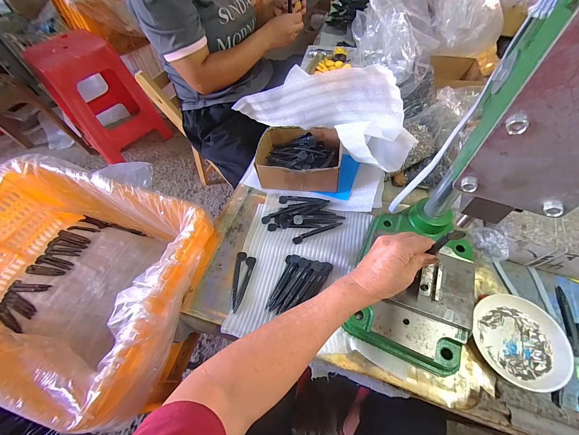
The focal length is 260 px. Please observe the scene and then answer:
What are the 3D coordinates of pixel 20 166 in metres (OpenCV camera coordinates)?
(-0.538, -0.103, 0.519)

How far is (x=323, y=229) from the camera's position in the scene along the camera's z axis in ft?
1.59

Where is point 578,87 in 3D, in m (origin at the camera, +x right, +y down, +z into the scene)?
(0.150, -0.067, 0.134)

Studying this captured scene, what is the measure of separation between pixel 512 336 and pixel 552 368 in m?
0.05

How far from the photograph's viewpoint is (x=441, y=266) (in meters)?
0.38

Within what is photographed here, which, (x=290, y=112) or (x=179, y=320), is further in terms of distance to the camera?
(x=290, y=112)

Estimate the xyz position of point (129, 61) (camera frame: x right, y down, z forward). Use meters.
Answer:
(-0.752, -0.734, 1.222)

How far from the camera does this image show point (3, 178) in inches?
20.34

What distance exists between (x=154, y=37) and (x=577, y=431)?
0.98 meters

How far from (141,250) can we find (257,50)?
589 millimetres

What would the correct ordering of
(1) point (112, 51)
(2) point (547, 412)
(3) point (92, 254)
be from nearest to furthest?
(2) point (547, 412)
(3) point (92, 254)
(1) point (112, 51)

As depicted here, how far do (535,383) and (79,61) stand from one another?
57.65 inches

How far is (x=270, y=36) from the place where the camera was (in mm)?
667

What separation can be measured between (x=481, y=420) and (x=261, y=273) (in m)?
0.36

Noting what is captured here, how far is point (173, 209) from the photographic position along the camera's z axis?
490mm

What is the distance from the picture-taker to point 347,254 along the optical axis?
449 mm

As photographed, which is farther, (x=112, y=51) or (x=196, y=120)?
(x=112, y=51)

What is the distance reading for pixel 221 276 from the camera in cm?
44.2

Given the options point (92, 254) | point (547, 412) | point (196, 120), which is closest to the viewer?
point (547, 412)

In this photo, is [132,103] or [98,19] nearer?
[98,19]

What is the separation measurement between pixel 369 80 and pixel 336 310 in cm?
35.0

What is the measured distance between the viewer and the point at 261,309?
0.41 meters

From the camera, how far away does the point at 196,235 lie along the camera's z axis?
0.46 metres
